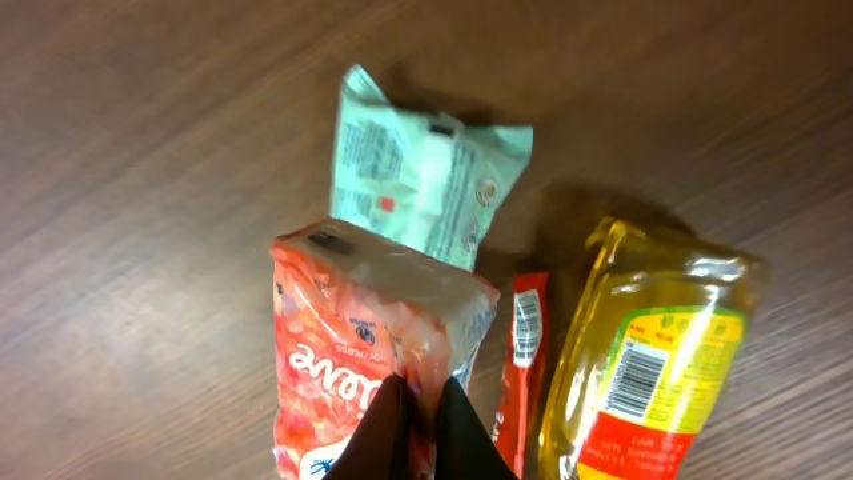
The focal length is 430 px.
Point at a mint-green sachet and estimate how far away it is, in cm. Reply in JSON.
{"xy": [427, 168], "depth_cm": 17.1}
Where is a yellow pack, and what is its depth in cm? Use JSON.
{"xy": [655, 348], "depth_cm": 16.2}
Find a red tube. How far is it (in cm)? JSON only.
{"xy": [525, 339], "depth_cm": 19.6}
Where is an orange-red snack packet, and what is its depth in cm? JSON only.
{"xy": [355, 348], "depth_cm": 8.6}
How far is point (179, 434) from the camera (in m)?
0.24
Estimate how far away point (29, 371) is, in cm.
23.6
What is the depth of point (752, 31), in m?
0.18
